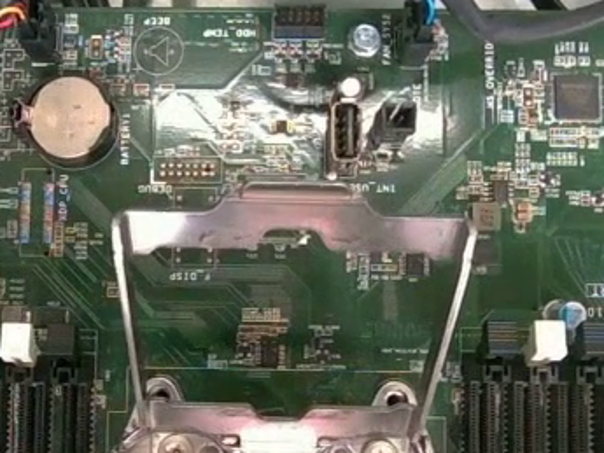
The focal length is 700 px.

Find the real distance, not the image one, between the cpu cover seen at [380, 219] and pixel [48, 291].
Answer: Roughly 8.1 cm
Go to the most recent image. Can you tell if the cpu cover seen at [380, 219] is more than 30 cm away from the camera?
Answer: No
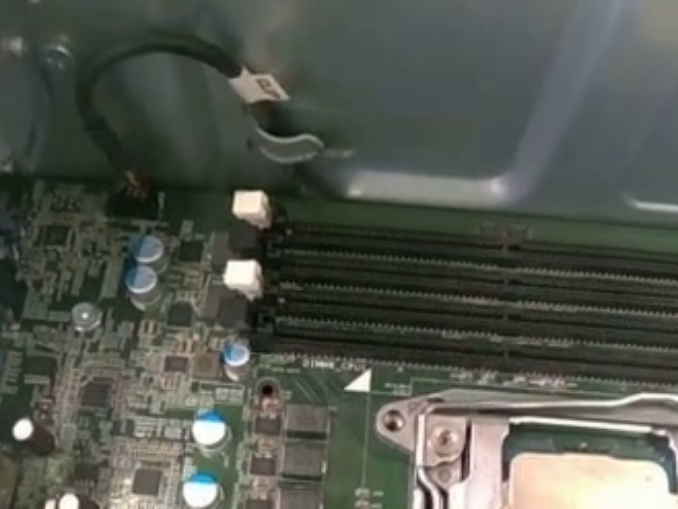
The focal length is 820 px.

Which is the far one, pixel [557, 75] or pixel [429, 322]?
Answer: Pixel [429, 322]
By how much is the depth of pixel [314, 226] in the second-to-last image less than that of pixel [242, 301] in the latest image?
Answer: 2.8 cm
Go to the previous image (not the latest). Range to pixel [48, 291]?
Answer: Roughly 16.2 cm
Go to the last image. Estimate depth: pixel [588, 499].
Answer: Roughly 18.7 cm
